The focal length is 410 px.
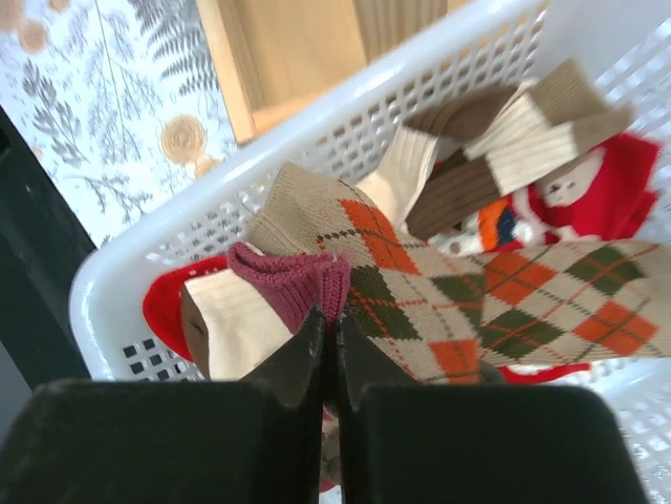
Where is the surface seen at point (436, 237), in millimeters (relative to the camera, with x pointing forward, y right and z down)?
(269, 66, -12)

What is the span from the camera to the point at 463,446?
0.03 m

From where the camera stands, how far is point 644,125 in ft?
0.72

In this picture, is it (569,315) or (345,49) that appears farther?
(345,49)

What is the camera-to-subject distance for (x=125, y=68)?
13.41 inches

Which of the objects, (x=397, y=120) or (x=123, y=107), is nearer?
(x=397, y=120)

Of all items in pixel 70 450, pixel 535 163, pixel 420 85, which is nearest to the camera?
pixel 70 450

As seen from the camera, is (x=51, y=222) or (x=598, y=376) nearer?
(x=598, y=376)

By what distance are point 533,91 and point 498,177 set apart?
1.97 inches

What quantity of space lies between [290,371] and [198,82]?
12.23 inches

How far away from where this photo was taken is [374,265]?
6.64 inches

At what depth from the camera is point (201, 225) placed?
0.751 feet

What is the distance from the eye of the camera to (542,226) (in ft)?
0.86

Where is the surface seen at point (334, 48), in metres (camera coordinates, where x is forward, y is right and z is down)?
(0.304, -0.001, -0.154)

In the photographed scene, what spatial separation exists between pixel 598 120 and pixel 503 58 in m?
0.06

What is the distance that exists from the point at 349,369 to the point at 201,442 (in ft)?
0.18

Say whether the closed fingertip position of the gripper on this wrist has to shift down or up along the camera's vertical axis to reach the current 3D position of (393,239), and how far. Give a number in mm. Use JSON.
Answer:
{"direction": "up", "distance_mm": 27}

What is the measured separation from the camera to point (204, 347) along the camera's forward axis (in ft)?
0.81

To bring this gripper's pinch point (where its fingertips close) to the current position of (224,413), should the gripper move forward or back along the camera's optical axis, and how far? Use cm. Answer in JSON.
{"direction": "back", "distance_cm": 11.7}

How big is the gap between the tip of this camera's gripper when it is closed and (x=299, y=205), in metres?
0.05

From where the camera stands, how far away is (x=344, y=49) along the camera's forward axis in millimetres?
302

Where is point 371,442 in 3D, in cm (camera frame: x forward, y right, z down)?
(3.2, 0.3, 1.4)

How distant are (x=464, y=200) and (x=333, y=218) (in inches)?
4.69

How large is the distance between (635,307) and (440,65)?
0.619ft

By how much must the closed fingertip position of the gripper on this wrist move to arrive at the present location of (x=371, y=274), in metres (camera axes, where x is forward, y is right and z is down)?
(0.018, 0.016, -0.012)

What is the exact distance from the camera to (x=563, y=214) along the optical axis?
0.25 metres

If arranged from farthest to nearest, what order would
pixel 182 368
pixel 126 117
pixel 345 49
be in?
pixel 126 117
pixel 345 49
pixel 182 368
